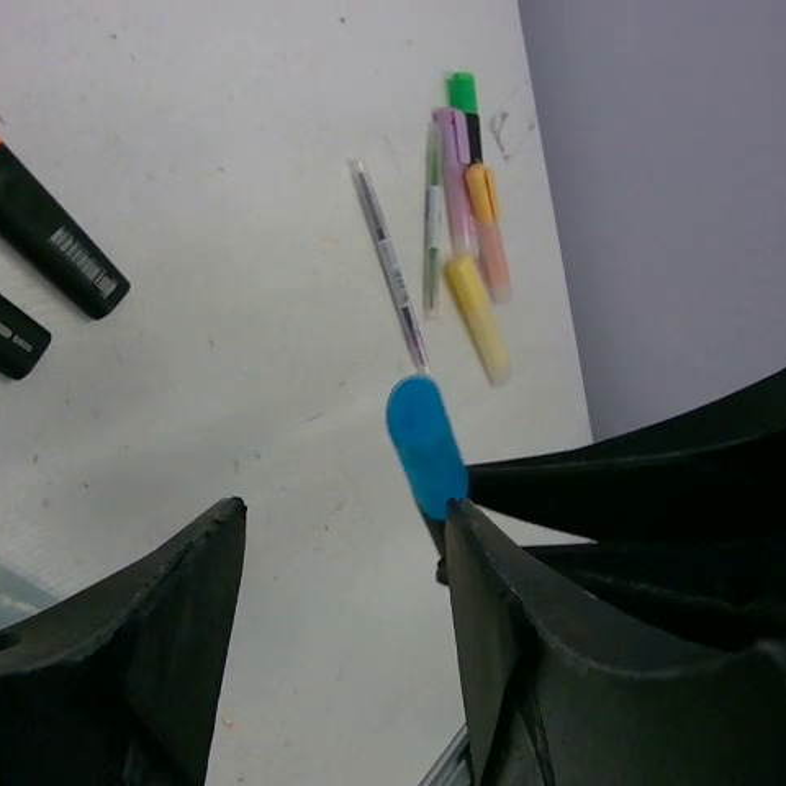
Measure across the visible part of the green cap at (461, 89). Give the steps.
Physical size ≈ 3.0 cm
Edges: (460, 72), (464, 111)
Size in pixels = sqrt((464 - 460)^2 + (111 - 72)^2) = 39 px
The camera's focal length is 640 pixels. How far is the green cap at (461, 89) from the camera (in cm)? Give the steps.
Distance = focal length * physical size / size in pixels = 640 * 3.0 / 39 = 49.2 cm
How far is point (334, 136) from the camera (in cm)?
40.5
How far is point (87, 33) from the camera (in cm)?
28.2
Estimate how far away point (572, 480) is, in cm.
19.2
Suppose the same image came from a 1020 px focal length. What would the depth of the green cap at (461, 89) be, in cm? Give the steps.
Distance = focal length * physical size / size in pixels = 1020 * 3.0 / 39 = 78.5 cm
